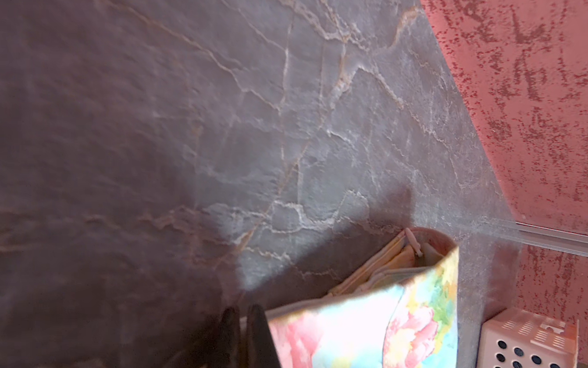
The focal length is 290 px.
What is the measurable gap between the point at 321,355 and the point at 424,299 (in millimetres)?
76

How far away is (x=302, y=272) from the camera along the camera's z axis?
13.2cm

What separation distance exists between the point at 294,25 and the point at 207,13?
0.040 metres

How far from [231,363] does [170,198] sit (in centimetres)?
4.1

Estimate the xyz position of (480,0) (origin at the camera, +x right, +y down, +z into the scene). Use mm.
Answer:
(128, -121, 222)

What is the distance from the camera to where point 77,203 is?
0.061 m

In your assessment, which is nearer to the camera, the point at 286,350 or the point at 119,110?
the point at 119,110

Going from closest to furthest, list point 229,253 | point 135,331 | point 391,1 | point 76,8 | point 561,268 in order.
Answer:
point 76,8 < point 135,331 < point 229,253 < point 391,1 < point 561,268

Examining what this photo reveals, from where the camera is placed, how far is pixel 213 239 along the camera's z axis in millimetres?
93

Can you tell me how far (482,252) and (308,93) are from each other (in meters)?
0.384

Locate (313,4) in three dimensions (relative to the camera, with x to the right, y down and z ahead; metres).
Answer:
(0.007, -0.068, 0.116)

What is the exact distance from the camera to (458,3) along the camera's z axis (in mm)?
229

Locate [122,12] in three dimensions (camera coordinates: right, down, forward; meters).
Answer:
(-0.041, -0.038, 0.062)

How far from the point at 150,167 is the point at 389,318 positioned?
0.129m

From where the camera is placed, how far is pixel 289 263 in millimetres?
124

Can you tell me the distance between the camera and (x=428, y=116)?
0.227 m

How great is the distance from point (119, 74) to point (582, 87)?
0.354 m

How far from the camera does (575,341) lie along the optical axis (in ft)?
1.485

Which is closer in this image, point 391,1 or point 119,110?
point 119,110

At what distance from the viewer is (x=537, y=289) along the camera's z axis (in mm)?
730

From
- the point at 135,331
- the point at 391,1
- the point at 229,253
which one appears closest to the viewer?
the point at 135,331

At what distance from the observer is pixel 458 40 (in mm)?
264

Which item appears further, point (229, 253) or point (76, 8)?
point (229, 253)
